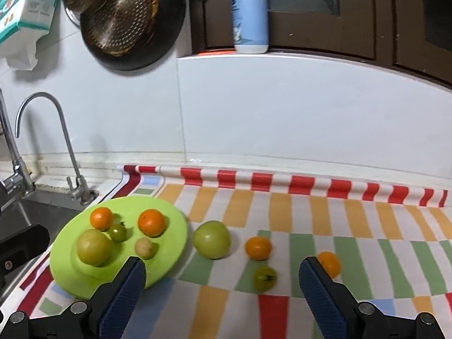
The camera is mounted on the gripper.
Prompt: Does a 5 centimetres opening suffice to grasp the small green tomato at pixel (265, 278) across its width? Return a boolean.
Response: True

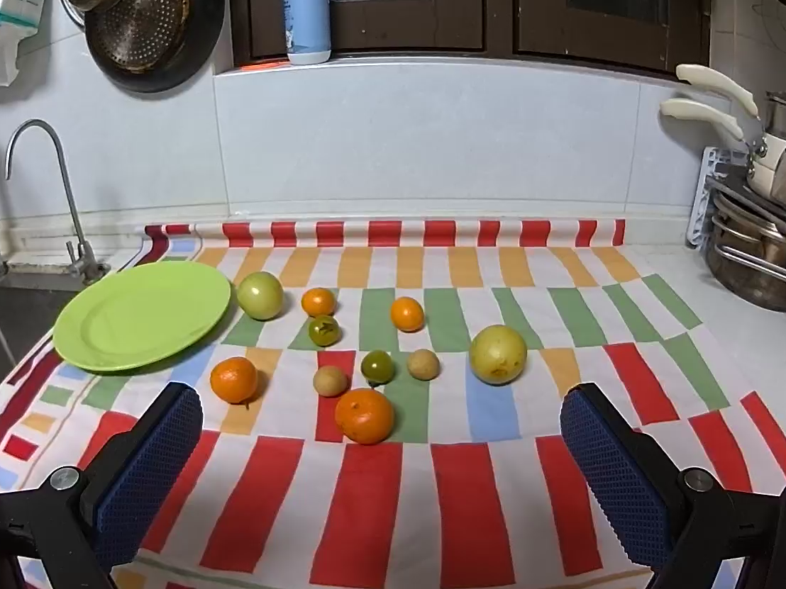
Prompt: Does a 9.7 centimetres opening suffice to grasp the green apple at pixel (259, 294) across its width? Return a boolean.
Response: True

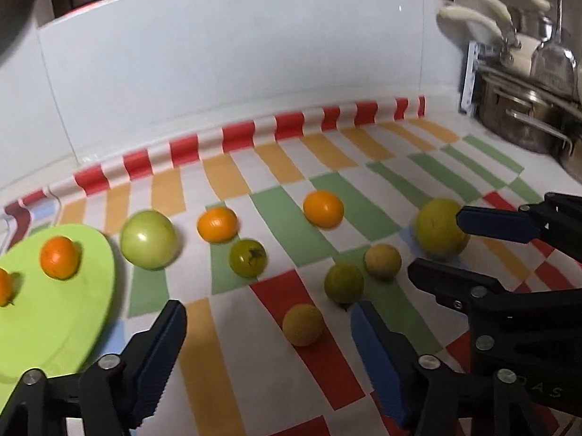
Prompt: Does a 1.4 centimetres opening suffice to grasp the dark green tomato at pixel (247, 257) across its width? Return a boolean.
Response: False

